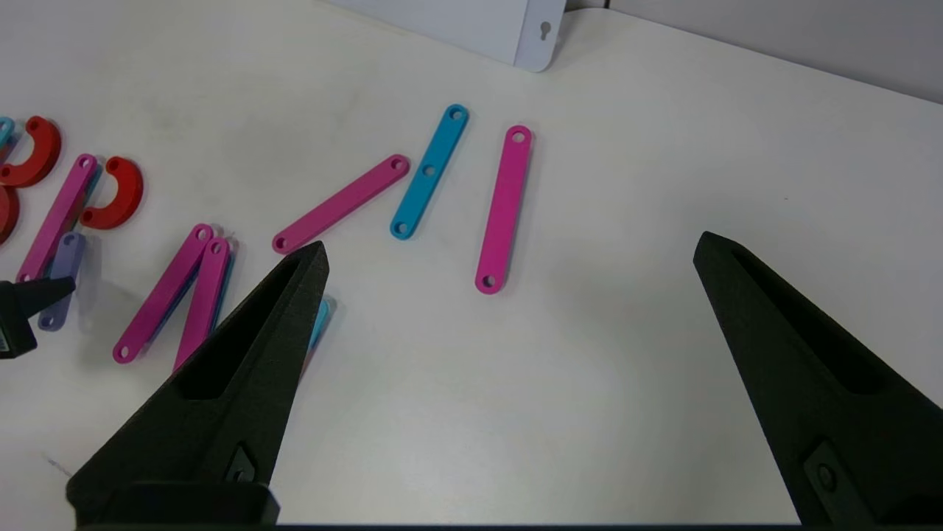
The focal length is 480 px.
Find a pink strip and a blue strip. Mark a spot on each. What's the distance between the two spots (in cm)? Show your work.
Pink strip: pixel (374, 181), depth ~ 38.6 cm
Blue strip: pixel (430, 168), depth ~ 38.5 cm
Offset across the image ~ 4.6 cm
Depth offset = 38.6 - 38.5 = 0.1 cm
Distance = sqrt(offset across the image**2 + depth offset**2) = sqrt(4.6**2 + 0.1**2) = 4.6 cm
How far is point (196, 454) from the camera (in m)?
0.07
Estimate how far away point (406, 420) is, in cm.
34.8
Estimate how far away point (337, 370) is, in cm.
36.4
